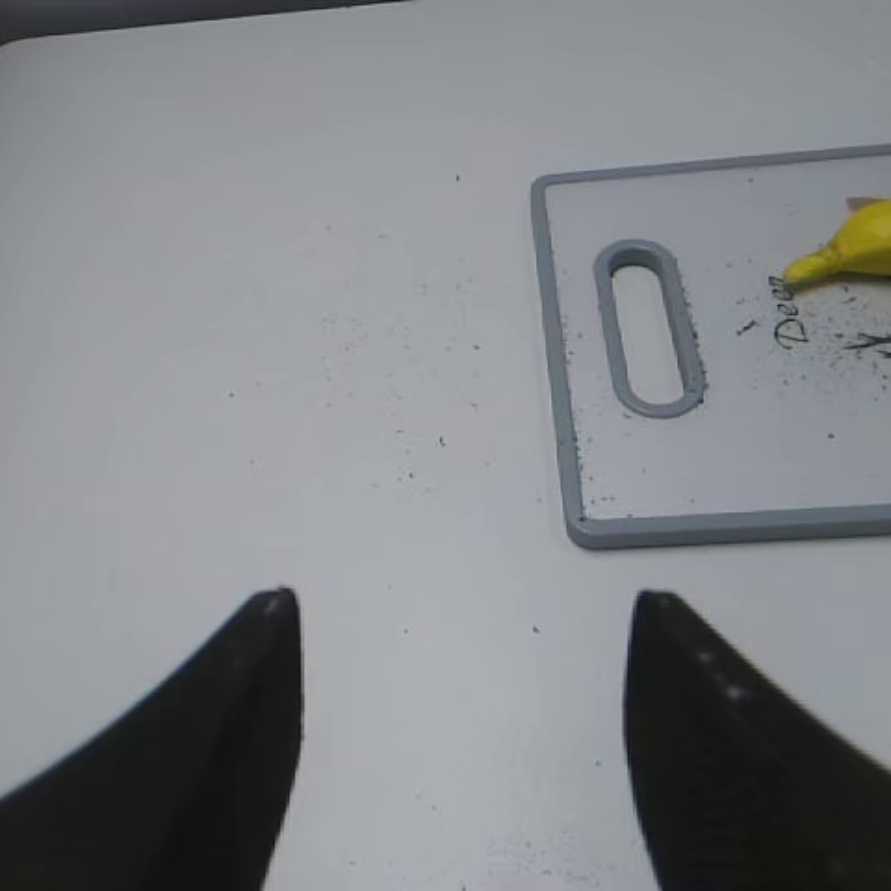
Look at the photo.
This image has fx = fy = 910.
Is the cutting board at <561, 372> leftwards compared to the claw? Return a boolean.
False

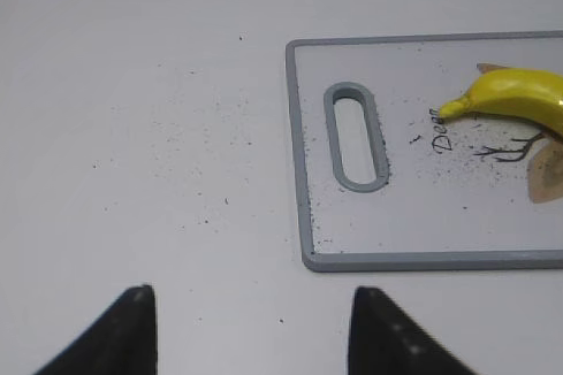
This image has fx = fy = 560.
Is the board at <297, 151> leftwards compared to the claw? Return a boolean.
False

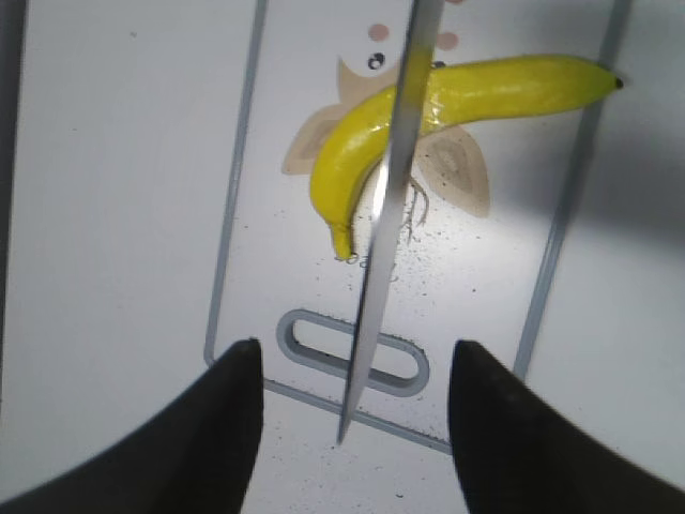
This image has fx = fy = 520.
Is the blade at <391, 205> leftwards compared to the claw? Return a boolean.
False

